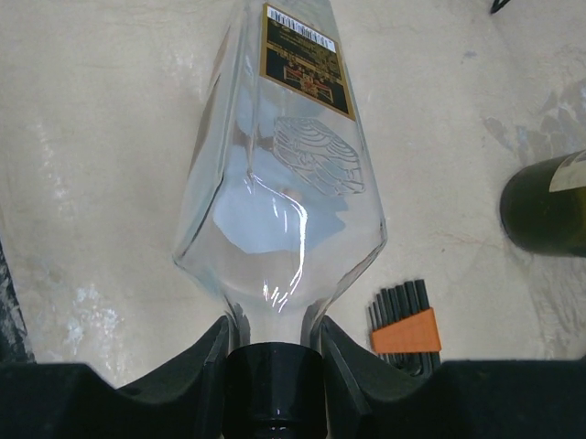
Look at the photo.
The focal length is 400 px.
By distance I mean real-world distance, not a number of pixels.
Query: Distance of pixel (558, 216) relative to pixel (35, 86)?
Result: They're about 14.2 inches apart.
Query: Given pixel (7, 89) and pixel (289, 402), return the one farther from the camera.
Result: My answer is pixel (7, 89).
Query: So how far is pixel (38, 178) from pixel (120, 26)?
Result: About 4.8 inches.
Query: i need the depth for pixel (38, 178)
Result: The depth is 10.3 inches.
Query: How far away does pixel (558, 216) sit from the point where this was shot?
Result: It's about 10.3 inches away.
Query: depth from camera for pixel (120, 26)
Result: 10.9 inches.
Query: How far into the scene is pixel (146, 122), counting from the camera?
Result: Somewhere near 10.9 inches.
